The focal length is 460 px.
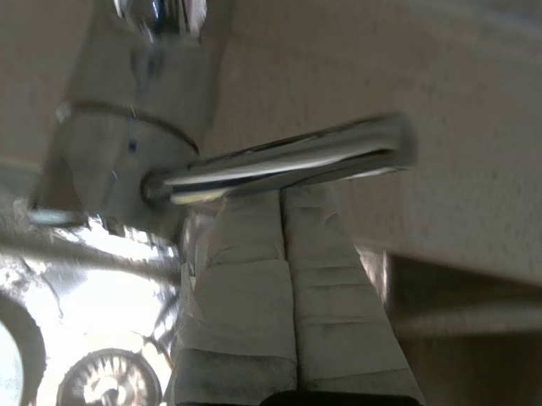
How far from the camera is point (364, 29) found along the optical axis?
22.3 centimetres

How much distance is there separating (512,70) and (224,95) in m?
0.146

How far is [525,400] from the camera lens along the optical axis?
295 millimetres

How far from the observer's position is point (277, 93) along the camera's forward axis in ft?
0.750

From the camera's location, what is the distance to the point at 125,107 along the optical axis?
0.128 meters

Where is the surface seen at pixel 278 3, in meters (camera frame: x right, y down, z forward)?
(0.003, -0.095, 0.217)

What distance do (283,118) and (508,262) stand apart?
0.137 meters

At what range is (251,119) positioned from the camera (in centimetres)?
22.3

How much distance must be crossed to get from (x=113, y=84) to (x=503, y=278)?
0.216 meters

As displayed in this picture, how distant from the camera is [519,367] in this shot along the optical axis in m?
0.303

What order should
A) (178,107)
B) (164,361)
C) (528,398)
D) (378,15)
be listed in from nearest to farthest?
(178,107)
(378,15)
(528,398)
(164,361)

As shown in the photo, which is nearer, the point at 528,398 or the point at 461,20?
the point at 461,20

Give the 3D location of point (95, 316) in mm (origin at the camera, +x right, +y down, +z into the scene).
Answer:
(-153, 99, 384)

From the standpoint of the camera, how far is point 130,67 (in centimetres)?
13.1

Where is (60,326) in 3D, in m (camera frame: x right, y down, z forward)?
(-0.181, 0.106, 0.374)

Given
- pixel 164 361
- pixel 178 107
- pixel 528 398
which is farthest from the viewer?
pixel 164 361

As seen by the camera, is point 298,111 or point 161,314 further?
point 161,314

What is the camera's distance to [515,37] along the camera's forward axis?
225 millimetres

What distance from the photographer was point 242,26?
229 millimetres

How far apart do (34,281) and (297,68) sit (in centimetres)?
29.5

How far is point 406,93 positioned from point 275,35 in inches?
2.95

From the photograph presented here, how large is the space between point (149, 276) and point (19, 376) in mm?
132

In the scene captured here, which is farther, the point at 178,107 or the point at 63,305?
the point at 63,305
